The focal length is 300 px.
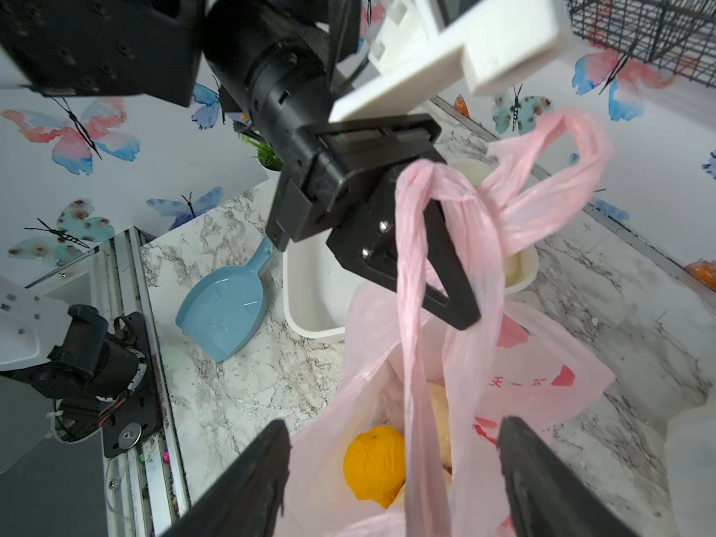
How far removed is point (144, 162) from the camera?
23.60 inches

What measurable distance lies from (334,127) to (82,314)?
1.418ft

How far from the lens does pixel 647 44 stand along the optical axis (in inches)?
13.55

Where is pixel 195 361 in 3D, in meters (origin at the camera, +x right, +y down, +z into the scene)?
(-0.245, 0.133, 0.487)

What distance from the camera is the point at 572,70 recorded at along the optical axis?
441 millimetres

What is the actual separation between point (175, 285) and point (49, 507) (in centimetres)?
30.0

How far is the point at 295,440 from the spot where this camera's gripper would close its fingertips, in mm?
215

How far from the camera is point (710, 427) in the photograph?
10.64 inches

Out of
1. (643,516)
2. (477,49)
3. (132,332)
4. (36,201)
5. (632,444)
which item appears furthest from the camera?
(36,201)

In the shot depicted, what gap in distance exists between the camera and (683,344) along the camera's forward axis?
0.356 meters

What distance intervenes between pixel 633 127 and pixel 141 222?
89.2 cm

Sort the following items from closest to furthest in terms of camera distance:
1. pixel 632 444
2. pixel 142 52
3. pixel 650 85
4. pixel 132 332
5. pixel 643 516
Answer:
pixel 142 52
pixel 643 516
pixel 632 444
pixel 650 85
pixel 132 332

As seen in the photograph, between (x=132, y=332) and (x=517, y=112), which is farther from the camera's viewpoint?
(x=517, y=112)

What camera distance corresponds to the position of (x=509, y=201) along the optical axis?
0.418 feet

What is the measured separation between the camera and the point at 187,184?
660 millimetres

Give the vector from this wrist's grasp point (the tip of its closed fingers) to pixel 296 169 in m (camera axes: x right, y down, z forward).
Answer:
(-0.036, -0.090, 0.038)

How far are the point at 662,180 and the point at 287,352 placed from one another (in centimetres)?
60.2

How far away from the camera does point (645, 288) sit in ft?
1.313

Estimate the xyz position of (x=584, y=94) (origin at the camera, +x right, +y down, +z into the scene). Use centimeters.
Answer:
(35.8, -25.7, 44.0)

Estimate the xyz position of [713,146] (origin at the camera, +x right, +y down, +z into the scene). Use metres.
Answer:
(0.445, -0.143, 0.332)

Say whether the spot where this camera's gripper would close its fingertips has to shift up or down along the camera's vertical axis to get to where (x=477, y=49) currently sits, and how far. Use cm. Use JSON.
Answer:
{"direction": "up", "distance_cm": 11.6}

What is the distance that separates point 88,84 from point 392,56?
0.418ft

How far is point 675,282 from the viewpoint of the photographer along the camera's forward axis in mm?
396

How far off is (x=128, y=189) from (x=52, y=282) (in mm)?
216

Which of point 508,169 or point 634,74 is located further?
point 634,74

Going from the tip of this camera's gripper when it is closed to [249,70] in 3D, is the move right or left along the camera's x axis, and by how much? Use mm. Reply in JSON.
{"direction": "left", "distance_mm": 61}

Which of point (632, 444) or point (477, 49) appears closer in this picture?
point (477, 49)
